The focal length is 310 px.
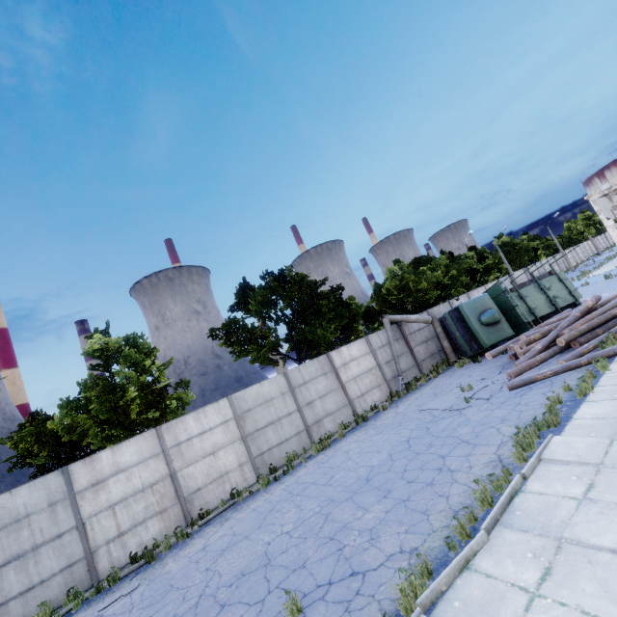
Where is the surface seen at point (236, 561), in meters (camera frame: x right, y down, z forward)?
(-1.76, 6.20, 7.56)

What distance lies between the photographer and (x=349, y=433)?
14234 mm

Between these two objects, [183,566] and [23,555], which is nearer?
[183,566]

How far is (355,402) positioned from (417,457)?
24.7ft

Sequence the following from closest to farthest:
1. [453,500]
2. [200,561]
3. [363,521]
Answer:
[453,500] → [363,521] → [200,561]

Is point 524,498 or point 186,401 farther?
point 186,401

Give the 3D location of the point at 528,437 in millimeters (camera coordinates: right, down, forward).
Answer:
(4867, 2844, 6816)

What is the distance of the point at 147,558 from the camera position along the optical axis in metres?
9.45

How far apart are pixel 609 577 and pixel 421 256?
37556 millimetres

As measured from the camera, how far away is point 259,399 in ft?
46.1

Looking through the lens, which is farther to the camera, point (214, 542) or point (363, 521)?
point (214, 542)

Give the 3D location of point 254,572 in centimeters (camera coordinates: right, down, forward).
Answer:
(-121, 584, 683)

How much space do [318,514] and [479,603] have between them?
4.79 m

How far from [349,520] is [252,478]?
22.2 feet

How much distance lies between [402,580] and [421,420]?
743 centimetres

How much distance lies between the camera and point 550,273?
2033cm

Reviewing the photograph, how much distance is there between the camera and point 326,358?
16656mm

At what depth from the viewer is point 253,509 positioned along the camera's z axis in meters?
10.3

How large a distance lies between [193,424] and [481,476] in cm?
1022

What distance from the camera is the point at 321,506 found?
8.48 meters

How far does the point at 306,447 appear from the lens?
14281mm

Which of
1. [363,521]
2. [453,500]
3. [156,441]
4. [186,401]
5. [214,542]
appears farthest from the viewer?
[186,401]

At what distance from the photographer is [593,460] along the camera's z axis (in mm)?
5730
